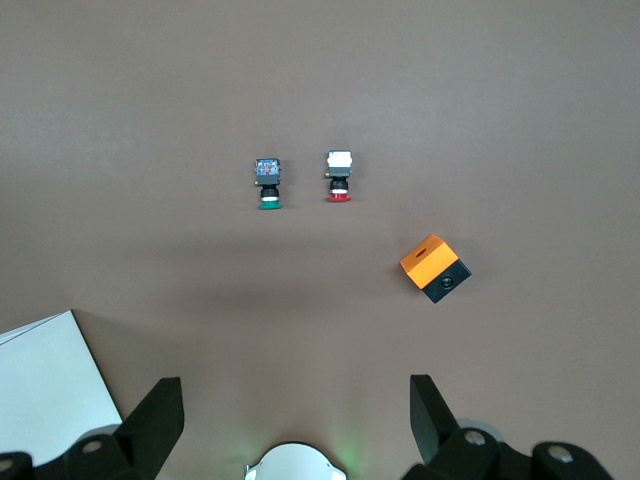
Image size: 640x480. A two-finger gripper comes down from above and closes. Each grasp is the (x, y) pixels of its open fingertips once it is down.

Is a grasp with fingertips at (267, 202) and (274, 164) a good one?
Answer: No

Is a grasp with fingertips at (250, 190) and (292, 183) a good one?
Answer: Yes

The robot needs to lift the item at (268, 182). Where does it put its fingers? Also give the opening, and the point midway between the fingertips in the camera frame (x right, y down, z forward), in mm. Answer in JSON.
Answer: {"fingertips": [[253, 183], [287, 183]], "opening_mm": 55, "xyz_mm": [-84, -94, 626]}

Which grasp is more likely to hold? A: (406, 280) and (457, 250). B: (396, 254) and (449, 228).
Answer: A

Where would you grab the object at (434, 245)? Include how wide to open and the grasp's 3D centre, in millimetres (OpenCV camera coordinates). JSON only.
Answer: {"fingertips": [[412, 287], [457, 249]], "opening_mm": 90, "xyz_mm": [173, 42, 595]}

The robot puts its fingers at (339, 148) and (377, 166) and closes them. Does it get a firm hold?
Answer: No

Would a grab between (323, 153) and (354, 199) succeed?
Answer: Yes

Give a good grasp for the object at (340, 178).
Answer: [[322, 176], [355, 176]]

